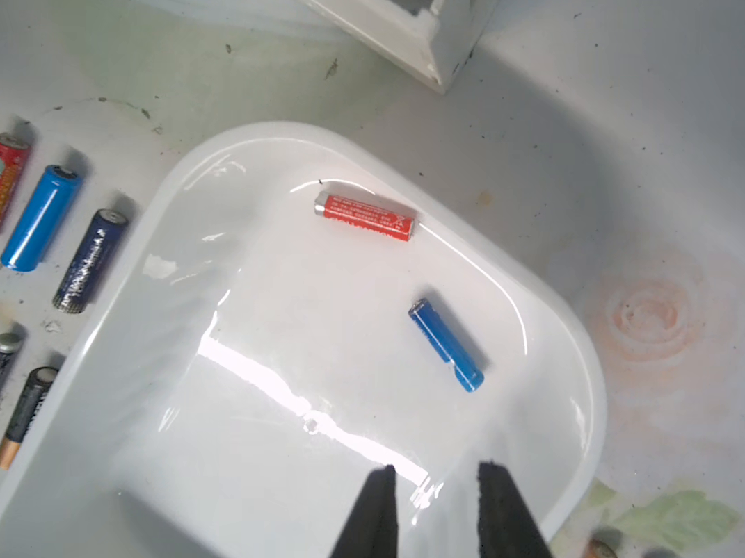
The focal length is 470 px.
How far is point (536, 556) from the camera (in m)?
0.068
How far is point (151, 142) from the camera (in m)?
0.219
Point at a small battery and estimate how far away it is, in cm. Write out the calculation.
Location: (106, 228)
Endpoints: (65, 311), (115, 211)
Apparent size = √((115 − 65)² + (311 − 211)²) = 112 px
True size ≈ 5.4 cm
Distance from the camera = focal length × true size ÷ apparent size = 470 × 5.4 ÷ 112 = 22.7 cm
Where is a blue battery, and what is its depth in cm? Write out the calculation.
Location: (55, 191)
Endpoints: (14, 270), (67, 168)
Apparent size = √((67 − 14)² + (270 − 168)²) = 115 px
True size ≈ 5.3 cm
Distance from the camera = focal length × true size ÷ apparent size = 470 × 5.3 ÷ 115 = 21.7 cm
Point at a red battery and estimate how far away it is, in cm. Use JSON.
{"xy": [9, 150], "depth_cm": 21.6}
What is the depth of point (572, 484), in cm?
14.9
